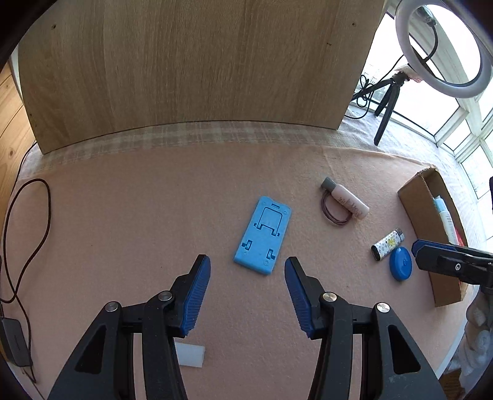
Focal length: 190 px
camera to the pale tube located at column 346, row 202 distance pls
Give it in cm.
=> 21.2 cm
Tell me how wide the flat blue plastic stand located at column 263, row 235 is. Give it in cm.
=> 3.7 cm
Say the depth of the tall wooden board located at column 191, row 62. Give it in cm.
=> 16.9 cm
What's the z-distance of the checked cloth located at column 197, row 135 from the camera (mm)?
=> 233 mm
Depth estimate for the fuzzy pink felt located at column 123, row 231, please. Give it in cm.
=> 15.9 cm
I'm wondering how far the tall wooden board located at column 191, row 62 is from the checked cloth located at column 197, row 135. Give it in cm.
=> 10.1 cm
